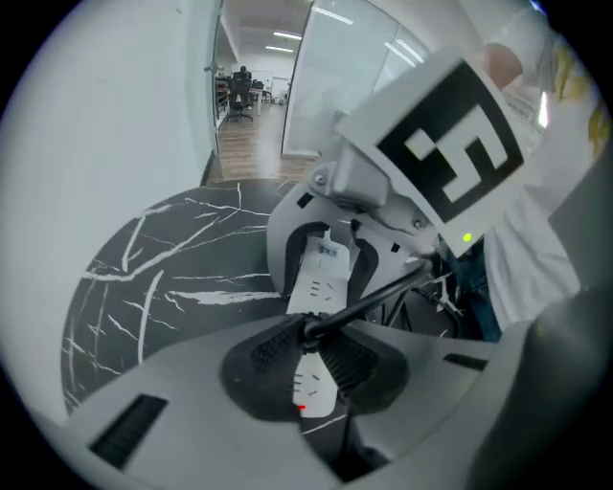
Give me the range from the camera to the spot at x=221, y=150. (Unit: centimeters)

168.0

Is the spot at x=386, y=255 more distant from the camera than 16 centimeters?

no

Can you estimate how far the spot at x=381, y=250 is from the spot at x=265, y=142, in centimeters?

267.1

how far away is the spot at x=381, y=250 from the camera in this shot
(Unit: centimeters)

12.1

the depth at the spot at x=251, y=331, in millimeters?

61

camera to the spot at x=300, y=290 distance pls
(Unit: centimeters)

14.8

